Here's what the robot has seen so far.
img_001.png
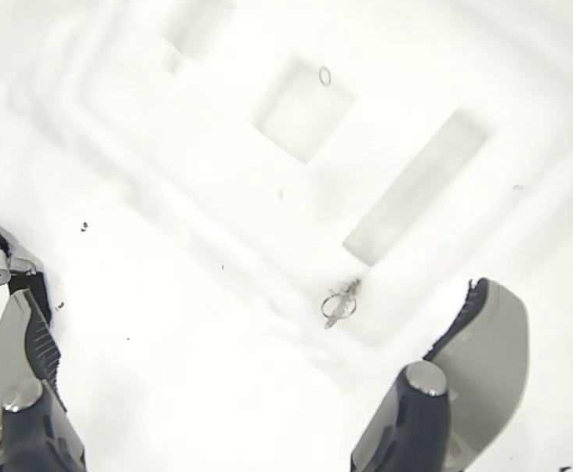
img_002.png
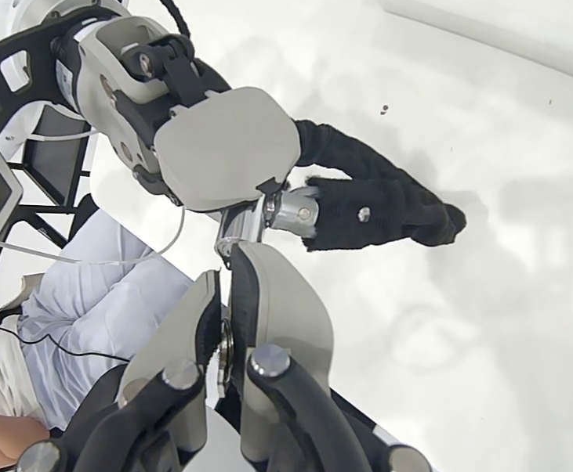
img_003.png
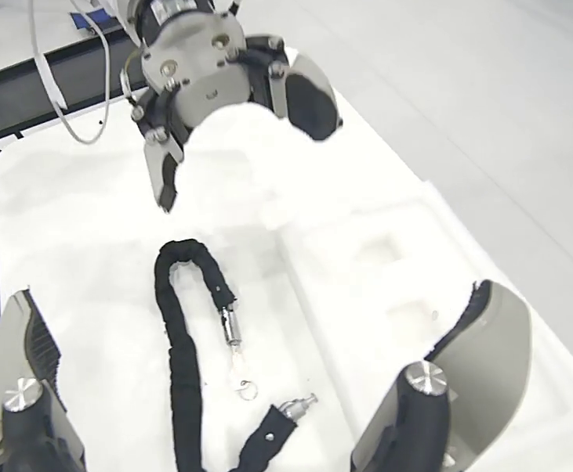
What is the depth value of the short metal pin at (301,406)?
approx. 38.3 cm
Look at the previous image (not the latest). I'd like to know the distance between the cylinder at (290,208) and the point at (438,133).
approx. 27.0 cm
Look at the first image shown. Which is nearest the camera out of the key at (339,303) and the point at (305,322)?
the key at (339,303)
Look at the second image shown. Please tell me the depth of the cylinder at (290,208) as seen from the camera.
approx. 16.0 cm
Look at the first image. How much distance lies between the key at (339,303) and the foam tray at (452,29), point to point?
approx. 16.7 cm
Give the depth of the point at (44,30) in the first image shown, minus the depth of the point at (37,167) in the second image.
-80.9 cm
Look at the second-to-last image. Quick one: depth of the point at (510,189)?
approx. 34.4 cm
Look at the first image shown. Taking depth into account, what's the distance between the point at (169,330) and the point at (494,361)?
approx. 26.3 cm
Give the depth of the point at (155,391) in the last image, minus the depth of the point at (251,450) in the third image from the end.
10.3 cm
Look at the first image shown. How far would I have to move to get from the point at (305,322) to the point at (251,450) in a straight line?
approx. 12.0 cm
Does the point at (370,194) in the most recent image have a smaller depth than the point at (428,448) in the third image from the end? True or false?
false
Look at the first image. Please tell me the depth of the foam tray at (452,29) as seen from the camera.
approx. 22.1 cm
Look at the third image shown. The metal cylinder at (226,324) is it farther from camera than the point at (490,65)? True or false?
false
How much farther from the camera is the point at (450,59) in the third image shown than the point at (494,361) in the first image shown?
161.5 cm
